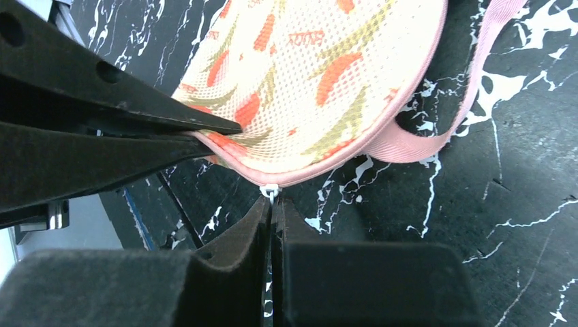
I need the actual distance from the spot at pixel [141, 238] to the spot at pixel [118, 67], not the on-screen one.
Around 23.0 centimeters.
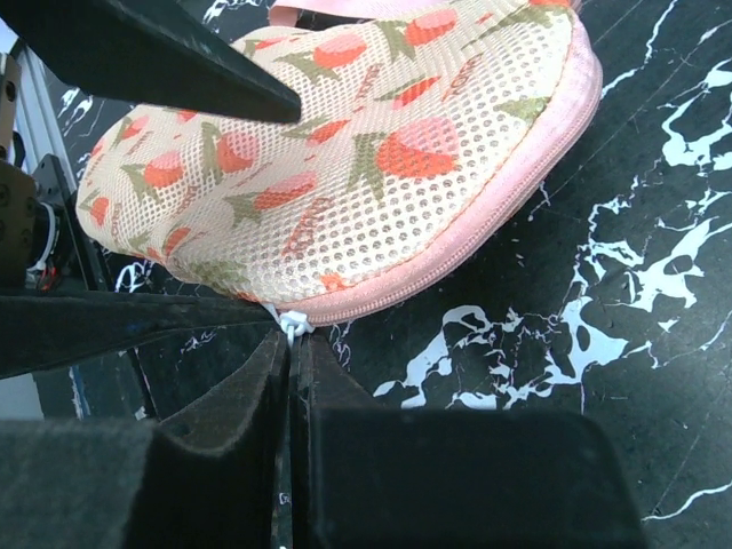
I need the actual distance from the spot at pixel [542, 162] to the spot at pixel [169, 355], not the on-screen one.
Around 28.0 centimeters.
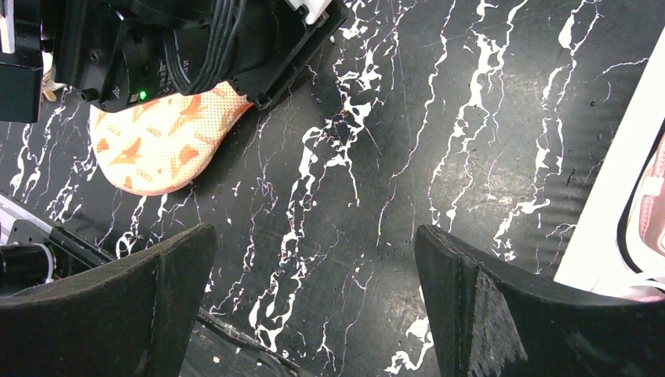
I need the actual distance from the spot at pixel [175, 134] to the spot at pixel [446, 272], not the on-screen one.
Around 30.5 centimeters.
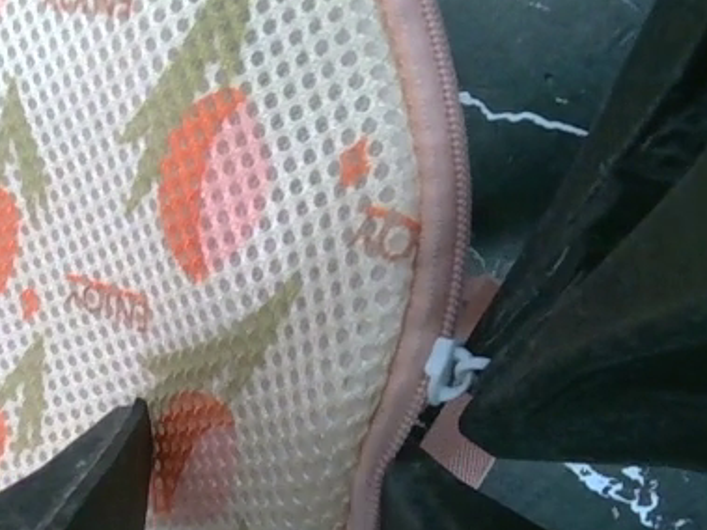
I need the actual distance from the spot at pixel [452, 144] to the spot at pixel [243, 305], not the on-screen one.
Around 3.9 centimeters.
